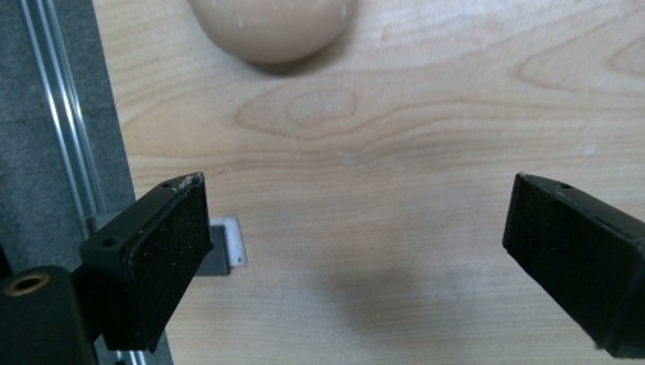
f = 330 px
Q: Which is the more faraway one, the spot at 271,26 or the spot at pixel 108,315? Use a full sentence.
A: Of the spot at 271,26 and the spot at pixel 108,315, the more remote from the camera is the spot at 271,26.
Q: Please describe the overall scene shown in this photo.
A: The photo shows a light wood-grained surface viewed from above, with black gripper fingers at the left and right. A smooth, rounded beige object is partly visible at the top edge. Along the left side there is a dark grey area with a shiny metallic or clear strip running over it.
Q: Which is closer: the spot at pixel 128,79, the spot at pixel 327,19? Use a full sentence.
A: Of the two, the spot at pixel 128,79 and the spot at pixel 327,19, the one nearest the camera is the spot at pixel 327,19.
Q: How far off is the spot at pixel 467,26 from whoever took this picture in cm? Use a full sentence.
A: Measured from the camera, the spot at pixel 467,26 is 10.7 cm away.
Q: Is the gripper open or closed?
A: The gripper is open.
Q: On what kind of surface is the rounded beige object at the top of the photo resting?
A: The rounded beige object is resting on a light surface with a wood grain pattern.
